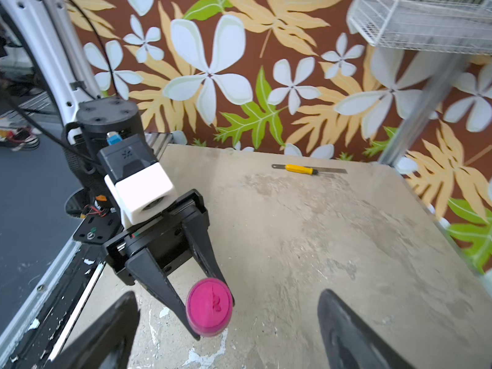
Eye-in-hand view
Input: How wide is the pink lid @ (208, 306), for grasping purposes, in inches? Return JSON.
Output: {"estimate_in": 1.3}
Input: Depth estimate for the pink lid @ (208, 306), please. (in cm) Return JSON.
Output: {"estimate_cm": 14.4}
